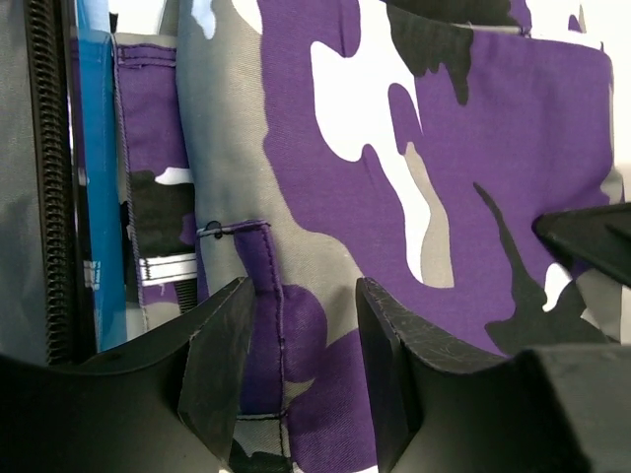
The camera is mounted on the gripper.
In terms of depth, which comes first from the camera: pixel (523,208) or pixel (436,357)? Reply in plain English. It's pixel (436,357).
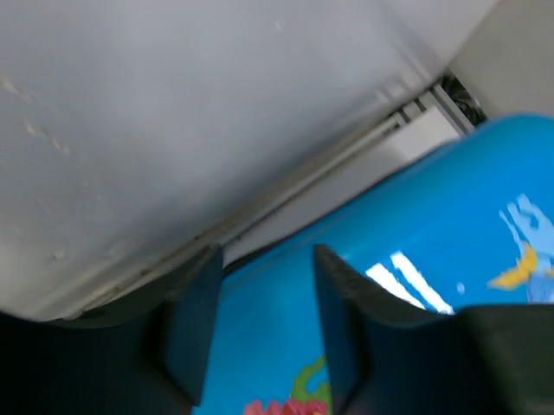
In terms of depth, which comes first from the camera: pixel (456,194) or pixel (351,343)? Reply in plain English. It's pixel (351,343).
